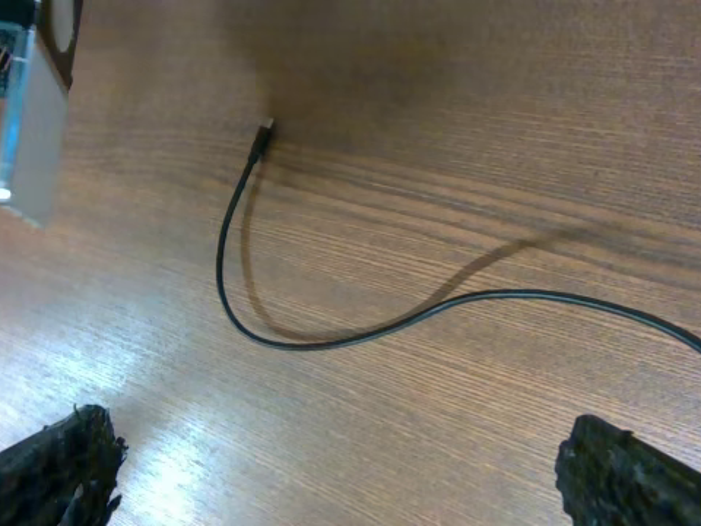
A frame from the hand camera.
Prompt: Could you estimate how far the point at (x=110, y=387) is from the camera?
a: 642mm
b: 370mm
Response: b

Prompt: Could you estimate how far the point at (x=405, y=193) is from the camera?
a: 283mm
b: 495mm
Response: a

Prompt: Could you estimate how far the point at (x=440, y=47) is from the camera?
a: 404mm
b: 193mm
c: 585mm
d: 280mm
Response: d

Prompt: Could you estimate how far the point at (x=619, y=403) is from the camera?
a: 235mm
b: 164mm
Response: a

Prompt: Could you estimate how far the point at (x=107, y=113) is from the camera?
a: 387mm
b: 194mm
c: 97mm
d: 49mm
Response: a

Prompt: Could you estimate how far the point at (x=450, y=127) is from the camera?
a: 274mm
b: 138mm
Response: a

